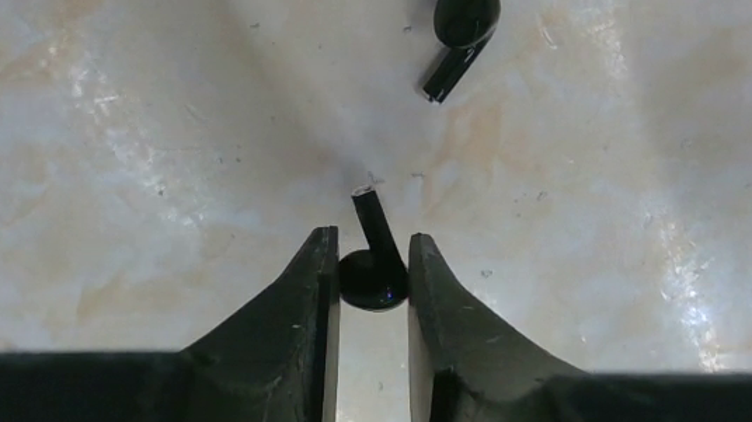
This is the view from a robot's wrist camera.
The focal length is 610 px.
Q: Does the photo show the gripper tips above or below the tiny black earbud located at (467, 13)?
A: Below
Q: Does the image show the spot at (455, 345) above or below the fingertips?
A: Below
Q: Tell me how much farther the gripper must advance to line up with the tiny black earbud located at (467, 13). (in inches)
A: 1.2 inches
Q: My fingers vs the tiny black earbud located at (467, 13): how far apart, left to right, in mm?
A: Right by 21 millimeters
